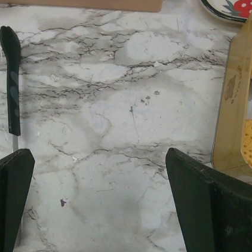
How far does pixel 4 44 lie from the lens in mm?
237

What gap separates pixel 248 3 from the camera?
0.308 meters

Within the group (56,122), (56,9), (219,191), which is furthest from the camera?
(56,9)

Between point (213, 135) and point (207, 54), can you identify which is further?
point (207, 54)

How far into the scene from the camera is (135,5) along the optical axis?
0.295m

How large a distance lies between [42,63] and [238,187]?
0.258 meters

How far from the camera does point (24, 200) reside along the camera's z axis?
13.1 cm

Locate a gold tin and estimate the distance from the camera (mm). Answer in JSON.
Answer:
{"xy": [233, 93], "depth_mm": 239}

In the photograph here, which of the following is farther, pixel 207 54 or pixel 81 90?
pixel 207 54

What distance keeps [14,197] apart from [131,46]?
0.227 metres

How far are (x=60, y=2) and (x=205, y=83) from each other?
0.209 meters

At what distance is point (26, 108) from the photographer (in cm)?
25.9

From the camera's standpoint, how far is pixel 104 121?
0.258 meters

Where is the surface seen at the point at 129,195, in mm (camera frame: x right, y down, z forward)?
(3, 70, 237)

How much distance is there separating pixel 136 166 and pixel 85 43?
163mm

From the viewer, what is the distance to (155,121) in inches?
10.28

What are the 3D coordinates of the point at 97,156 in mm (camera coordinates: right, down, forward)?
(-31, 33, 247)

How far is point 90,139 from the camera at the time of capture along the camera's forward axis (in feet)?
0.826
